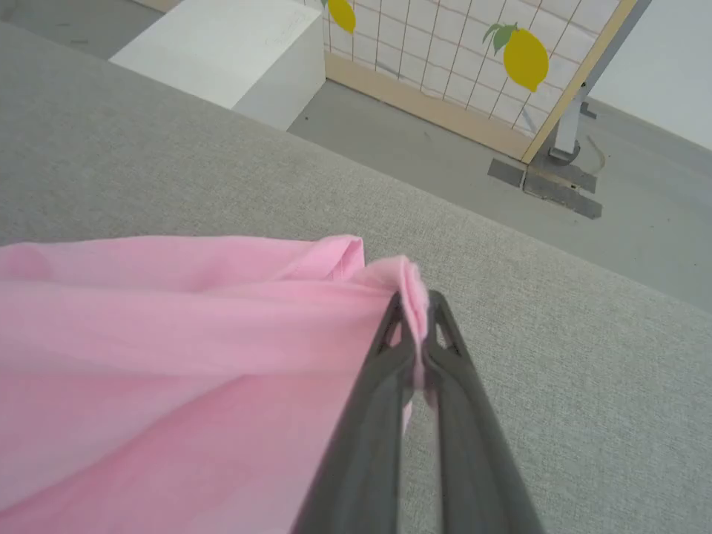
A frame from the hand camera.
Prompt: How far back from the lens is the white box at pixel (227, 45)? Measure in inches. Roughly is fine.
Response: 24 in

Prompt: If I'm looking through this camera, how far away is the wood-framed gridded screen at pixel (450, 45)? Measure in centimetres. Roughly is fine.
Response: 63 cm

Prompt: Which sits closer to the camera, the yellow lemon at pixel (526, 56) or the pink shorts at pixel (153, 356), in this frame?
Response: the pink shorts

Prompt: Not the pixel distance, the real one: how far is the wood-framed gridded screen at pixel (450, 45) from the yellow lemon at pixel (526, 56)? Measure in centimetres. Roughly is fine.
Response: 13 cm

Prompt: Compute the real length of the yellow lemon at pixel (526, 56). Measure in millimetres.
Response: 123 mm

